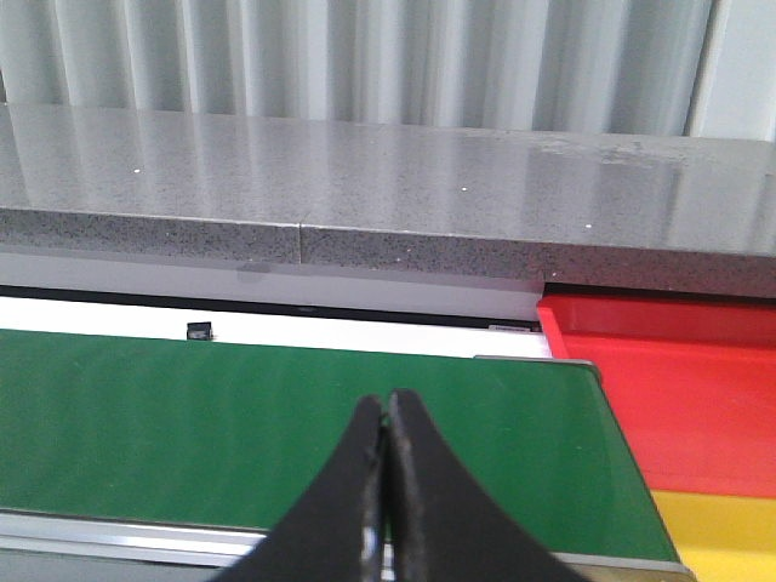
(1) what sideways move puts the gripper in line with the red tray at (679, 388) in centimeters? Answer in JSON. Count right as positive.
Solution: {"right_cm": 23.3}
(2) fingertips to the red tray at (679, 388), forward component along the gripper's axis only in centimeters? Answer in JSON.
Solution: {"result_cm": 32.8}
